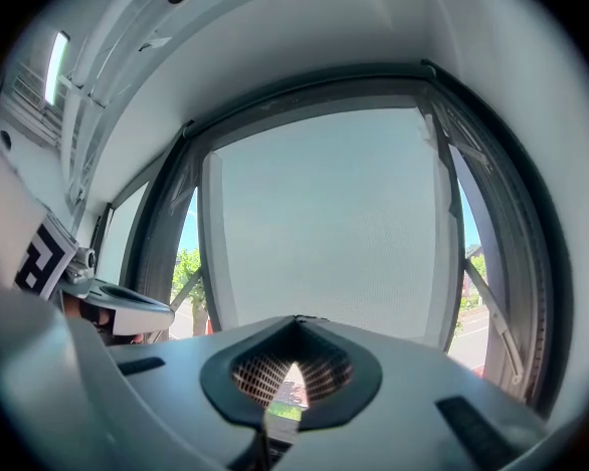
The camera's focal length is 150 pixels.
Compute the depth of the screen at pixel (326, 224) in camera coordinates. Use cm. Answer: 41 centimeters.
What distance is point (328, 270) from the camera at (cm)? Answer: 40 centimeters.
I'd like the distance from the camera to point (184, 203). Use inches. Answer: 18 inches.
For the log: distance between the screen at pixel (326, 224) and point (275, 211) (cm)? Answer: 15 centimeters.
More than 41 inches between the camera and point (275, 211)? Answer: No.
